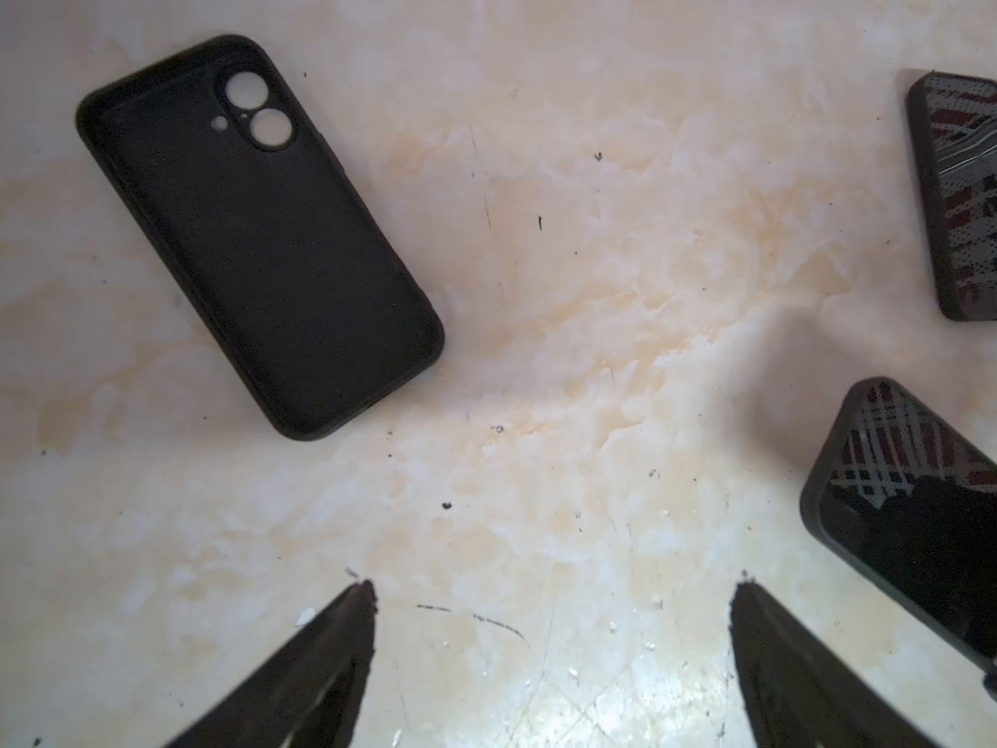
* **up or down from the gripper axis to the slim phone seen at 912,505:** Down.
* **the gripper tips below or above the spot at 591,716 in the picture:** Above.
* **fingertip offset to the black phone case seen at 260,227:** Left by 119 millimeters, up by 59 millimeters, forward by 121 millimeters.
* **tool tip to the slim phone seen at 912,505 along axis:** 69 millimeters.
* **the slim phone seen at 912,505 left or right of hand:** Right.
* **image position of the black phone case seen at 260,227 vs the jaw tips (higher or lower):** Higher.
